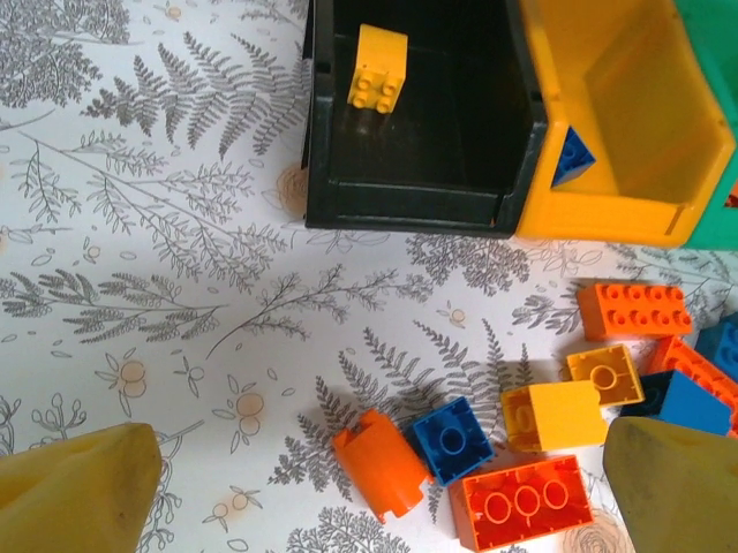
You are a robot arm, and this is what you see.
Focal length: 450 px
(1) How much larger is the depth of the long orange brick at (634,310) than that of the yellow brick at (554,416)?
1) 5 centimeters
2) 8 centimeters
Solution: 1
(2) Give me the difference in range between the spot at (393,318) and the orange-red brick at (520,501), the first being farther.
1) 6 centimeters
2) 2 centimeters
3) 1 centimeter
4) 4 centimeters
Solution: 4
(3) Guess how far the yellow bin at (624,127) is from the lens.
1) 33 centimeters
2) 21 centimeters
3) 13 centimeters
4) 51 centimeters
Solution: 1
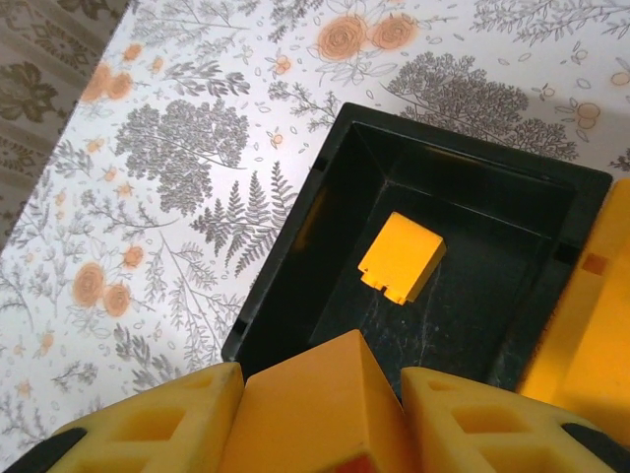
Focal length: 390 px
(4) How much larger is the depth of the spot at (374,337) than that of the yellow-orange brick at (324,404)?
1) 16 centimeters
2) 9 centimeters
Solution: 1
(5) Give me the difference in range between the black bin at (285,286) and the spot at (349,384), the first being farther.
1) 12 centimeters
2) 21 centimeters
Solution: 1
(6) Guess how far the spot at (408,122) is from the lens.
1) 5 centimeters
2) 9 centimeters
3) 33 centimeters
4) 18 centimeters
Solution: 4
